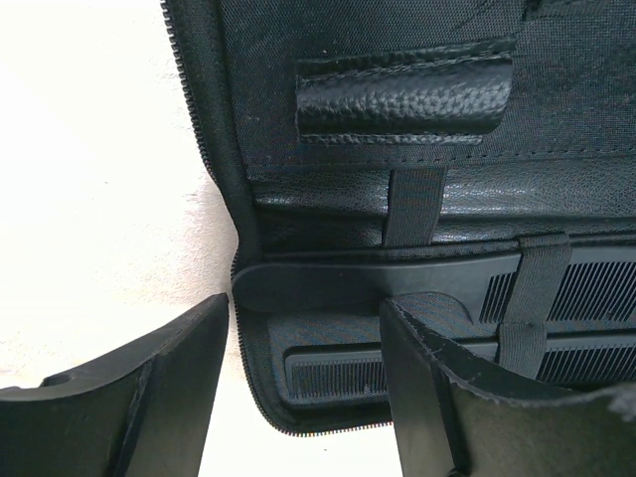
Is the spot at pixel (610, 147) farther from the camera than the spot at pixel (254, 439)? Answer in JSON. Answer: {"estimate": false}
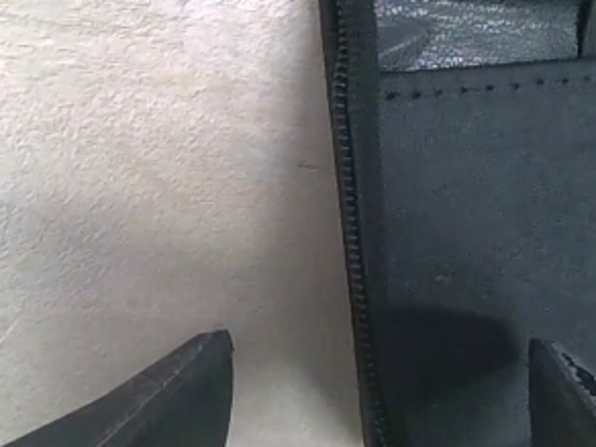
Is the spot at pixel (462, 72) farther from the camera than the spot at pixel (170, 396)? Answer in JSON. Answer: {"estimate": true}
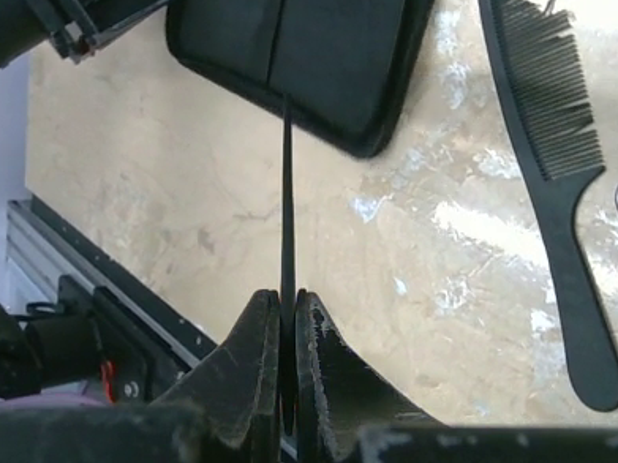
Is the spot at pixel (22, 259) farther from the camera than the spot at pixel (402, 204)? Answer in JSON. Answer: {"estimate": true}
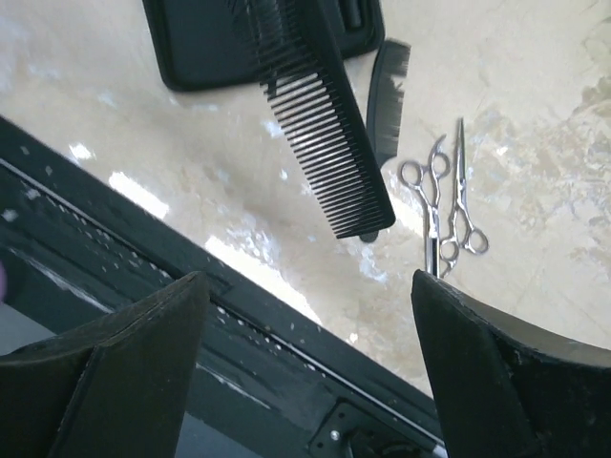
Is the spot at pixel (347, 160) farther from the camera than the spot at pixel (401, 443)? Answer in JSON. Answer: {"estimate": false}
